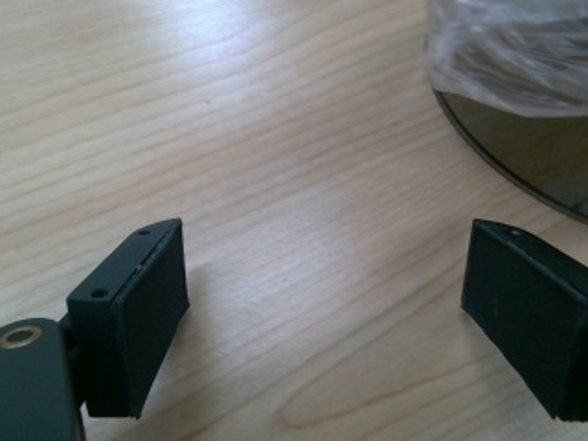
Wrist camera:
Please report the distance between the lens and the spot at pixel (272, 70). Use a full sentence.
The spot at pixel (272, 70) sits 147 millimeters from the camera.

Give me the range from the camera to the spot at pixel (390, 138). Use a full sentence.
The distance between the lens and the spot at pixel (390, 138) is 134 millimeters.

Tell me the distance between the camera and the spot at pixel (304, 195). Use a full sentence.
From the viewpoint of this photo, the spot at pixel (304, 195) is 123 millimeters away.

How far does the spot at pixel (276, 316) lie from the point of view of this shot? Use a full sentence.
The spot at pixel (276, 316) sits 106 millimeters from the camera.

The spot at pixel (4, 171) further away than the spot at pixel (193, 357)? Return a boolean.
true

